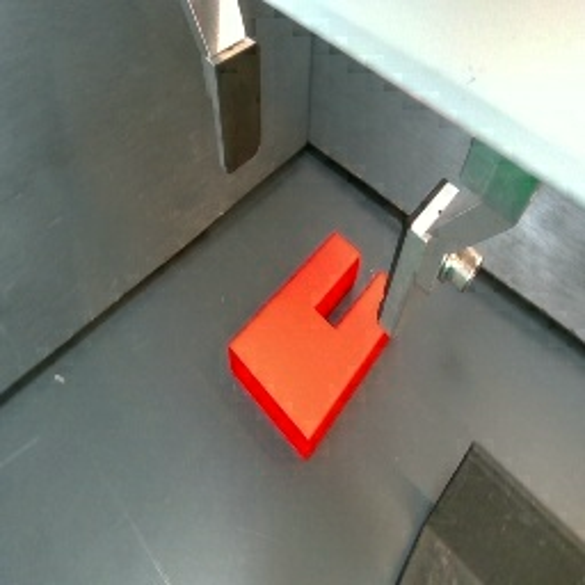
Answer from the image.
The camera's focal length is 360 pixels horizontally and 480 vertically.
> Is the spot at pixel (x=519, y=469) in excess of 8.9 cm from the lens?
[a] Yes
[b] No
[a] Yes
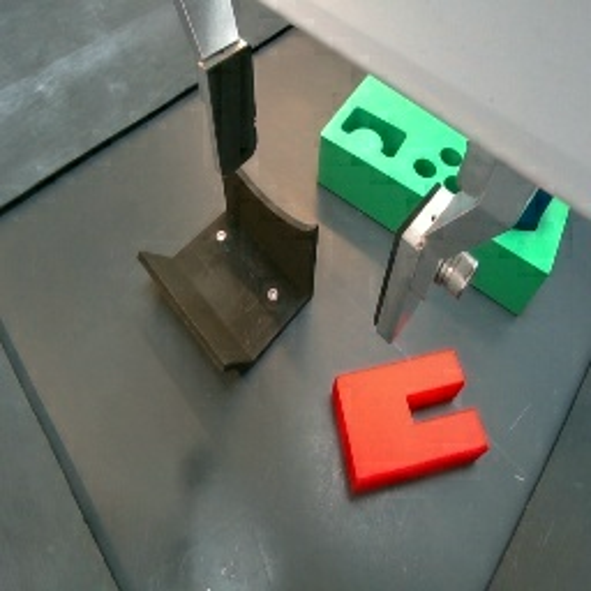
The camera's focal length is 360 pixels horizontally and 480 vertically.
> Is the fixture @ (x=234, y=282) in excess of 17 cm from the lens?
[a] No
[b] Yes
[b] Yes
